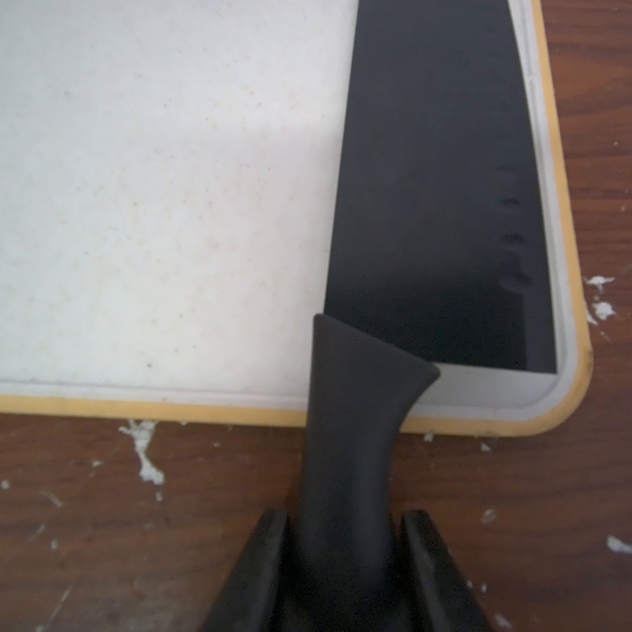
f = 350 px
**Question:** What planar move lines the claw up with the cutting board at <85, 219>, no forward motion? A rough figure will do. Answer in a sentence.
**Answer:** To face the cutting board at <85, 219> head-on, the hand should translate 84 millimetres to the left and 61 millimetres up.

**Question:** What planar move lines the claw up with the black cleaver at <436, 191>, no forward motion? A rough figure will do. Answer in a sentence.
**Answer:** To face the black cleaver at <436, 191> head-on, the hand should translate 36 millimetres to the right and 69 millimetres up.

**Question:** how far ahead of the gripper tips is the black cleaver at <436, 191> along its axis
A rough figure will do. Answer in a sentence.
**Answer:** Moving straight along its axis, the tool tip reaches the level of the black cleaver at <436, 191> after 64 millimetres.

